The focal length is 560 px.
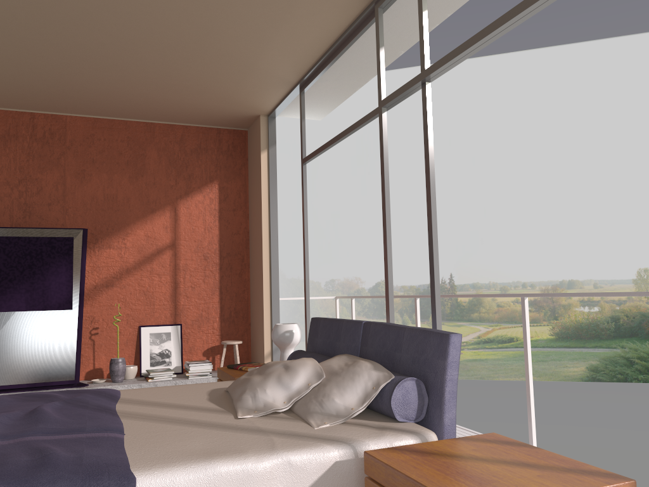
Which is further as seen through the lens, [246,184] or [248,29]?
[246,184]

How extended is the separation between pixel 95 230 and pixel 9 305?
1.18 meters

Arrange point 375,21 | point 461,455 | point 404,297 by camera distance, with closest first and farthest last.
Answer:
point 461,455 < point 375,21 < point 404,297

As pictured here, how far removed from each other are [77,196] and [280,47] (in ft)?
9.71

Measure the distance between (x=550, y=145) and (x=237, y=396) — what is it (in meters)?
21.2

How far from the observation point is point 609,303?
20368 millimetres

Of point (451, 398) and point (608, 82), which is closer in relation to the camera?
point (451, 398)

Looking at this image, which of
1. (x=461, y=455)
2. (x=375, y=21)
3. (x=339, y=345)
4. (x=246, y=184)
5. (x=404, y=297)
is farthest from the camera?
(x=246, y=184)

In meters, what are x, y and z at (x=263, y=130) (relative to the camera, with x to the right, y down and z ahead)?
(-0.69, -1.28, 6.38)

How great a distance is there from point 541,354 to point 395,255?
21.8 ft

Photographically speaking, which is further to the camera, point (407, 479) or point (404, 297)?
point (404, 297)

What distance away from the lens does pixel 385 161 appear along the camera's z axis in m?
3.81

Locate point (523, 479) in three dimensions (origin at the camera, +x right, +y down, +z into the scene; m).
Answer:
(0.58, 0.69, 1.64)

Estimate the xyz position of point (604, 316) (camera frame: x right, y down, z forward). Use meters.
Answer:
(10.15, 2.66, 20.40)

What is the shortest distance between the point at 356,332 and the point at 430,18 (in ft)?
8.24

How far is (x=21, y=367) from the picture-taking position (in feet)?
17.6

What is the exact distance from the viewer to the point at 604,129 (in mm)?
20870

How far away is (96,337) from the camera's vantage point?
606 centimetres

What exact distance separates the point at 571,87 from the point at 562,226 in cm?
530

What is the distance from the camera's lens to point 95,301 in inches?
240

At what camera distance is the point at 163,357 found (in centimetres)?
622

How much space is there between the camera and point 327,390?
2529mm

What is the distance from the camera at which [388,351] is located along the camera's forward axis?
2.80 m
